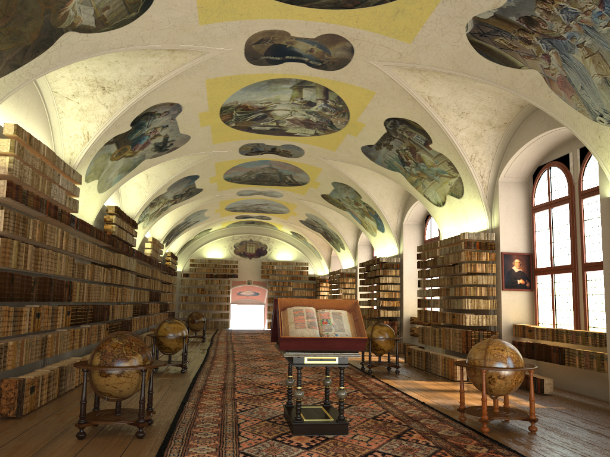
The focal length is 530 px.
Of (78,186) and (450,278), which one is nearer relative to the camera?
(78,186)

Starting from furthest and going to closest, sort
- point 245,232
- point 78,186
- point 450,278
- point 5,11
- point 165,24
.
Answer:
point 245,232 > point 450,278 > point 78,186 > point 165,24 > point 5,11

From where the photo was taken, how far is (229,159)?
20.2 metres

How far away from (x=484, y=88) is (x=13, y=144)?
9.66m

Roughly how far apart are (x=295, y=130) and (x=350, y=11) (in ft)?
23.6

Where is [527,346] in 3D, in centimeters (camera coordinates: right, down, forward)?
(542, 262, 1286)

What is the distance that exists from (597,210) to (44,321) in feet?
38.7

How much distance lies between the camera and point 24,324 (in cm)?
944

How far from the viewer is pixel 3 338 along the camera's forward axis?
33.2ft

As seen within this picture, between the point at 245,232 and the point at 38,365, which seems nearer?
the point at 38,365

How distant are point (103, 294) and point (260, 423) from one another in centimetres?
884

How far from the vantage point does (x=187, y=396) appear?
10.4 m

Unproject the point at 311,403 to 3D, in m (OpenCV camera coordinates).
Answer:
(0.13, 3.10, 9.92)

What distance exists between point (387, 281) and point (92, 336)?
38.2 ft

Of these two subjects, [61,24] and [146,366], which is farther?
[61,24]

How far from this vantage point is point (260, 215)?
34.3 metres

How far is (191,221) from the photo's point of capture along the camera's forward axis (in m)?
30.6

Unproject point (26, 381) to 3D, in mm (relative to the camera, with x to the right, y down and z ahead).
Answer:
(-4502, 2299, 8538)

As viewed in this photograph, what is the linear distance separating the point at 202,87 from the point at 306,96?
9.39 feet

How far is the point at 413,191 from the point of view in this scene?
1783cm

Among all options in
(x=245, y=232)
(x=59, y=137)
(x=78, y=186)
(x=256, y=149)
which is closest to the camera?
(x=59, y=137)

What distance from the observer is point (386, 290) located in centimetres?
2138

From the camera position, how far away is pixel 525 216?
46.1 ft
